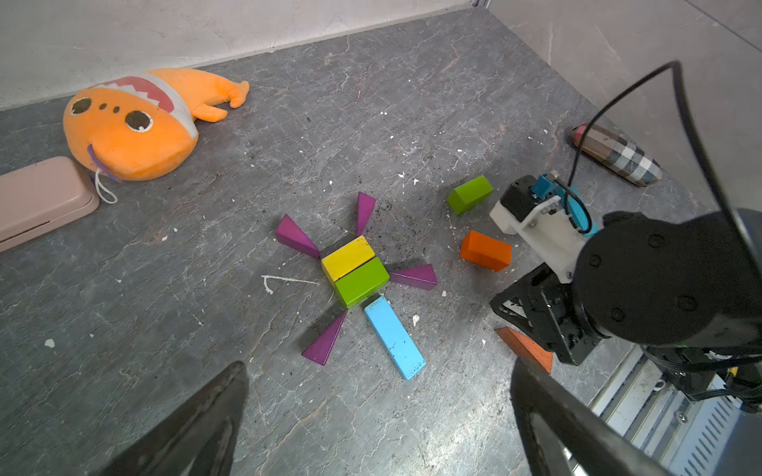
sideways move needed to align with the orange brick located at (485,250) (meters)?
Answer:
right 0.142 meters
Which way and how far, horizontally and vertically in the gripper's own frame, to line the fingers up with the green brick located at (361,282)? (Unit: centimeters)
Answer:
left 2.0 centimeters / down 10.4 centimeters
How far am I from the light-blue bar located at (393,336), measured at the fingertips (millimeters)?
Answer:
~218 millimeters
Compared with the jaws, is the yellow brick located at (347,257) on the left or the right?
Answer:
left
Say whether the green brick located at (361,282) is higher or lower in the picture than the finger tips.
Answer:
higher
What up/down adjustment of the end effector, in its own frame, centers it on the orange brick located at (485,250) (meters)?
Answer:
down 0.097 meters
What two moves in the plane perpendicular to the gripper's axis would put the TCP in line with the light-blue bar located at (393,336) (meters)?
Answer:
right 0.016 meters / down 0.152 meters
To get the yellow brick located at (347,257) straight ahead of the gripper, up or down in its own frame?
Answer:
down
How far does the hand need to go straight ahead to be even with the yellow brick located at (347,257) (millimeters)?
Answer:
~207 millimeters
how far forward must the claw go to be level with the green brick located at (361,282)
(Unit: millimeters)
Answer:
~186 millimeters
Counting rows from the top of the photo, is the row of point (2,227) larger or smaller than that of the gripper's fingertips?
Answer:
smaller
